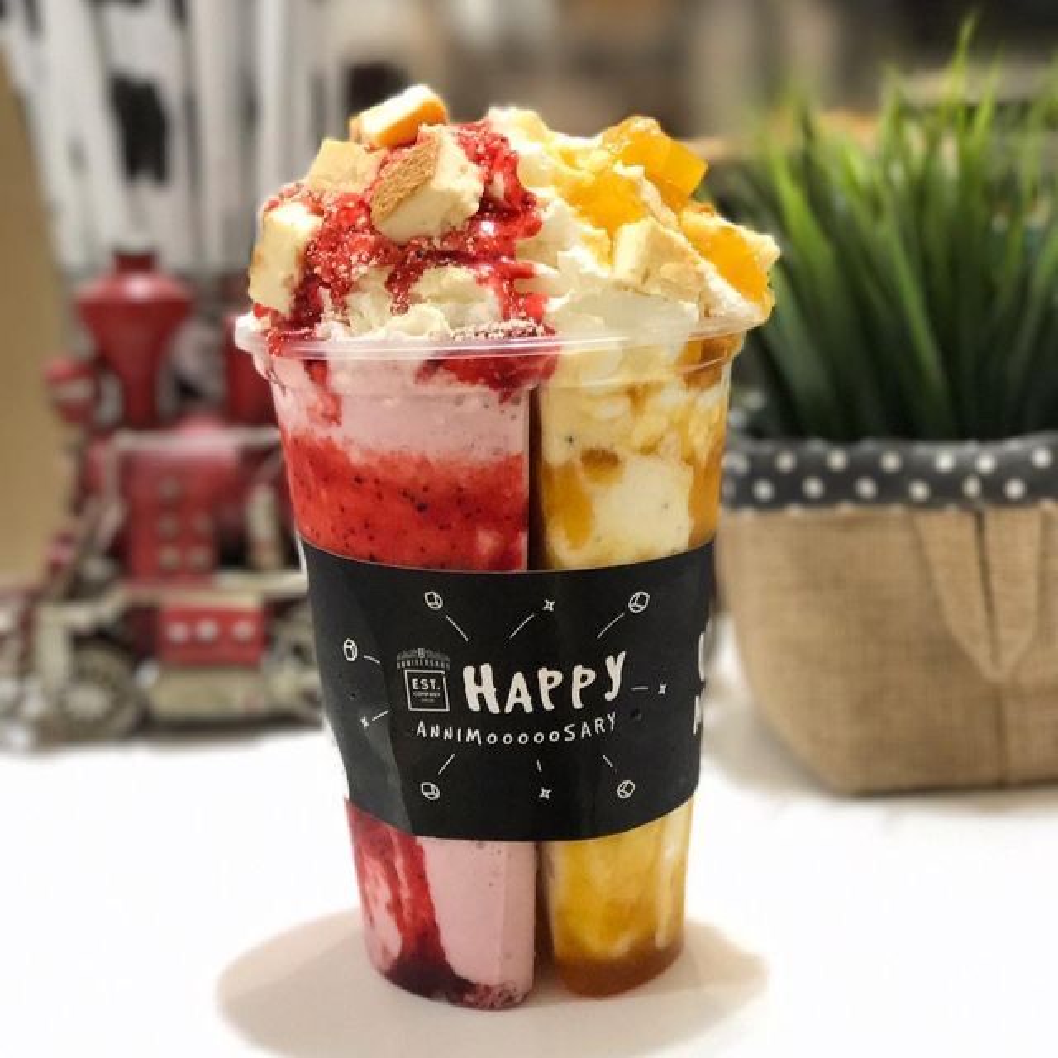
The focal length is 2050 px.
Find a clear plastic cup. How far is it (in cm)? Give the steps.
Position in the image: (506, 514)
Endpoints: (496, 341), (526, 991)
Size in pixels = √((526 − 496)² + (991 − 341)²) = 651 px
Physical size ≈ 14.6 cm
Distance = focal length × physical size / size in pixels = 2050 × 14.6 / 651 = 46.0 cm
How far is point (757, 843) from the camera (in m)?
0.58
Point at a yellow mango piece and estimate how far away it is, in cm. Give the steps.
Position in the image: (657, 157)
Endpoints: (612, 126), (695, 187)
Size in pixels = √((695 − 612)² + (187 − 126)²) = 103 px
Physical size ≈ 2.3 cm
Distance = focal length × physical size / size in pixels = 2050 × 2.3 / 103 = 45.8 cm
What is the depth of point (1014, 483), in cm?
58.4
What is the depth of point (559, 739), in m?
0.46
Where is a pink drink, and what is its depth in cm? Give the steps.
Position in the image: (422, 518)
Endpoints: (392, 364), (467, 1004)
Size in pixels = √((467 − 392)² + (1004 − 364)²) = 644 px
Physical size ≈ 14.5 cm
Distance = focal length × physical size / size in pixels = 2050 × 14.5 / 644 = 46.2 cm
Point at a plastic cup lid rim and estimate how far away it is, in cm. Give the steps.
Position in the image: (473, 347)
Endpoints: (240, 347), (761, 323)
Size in pixels = √((761 − 240)² + (347 − 323)²) = 522 px
Physical size ≈ 11.2 cm
Distance = focal length × physical size / size in pixels = 2050 × 11.2 / 522 = 44.0 cm
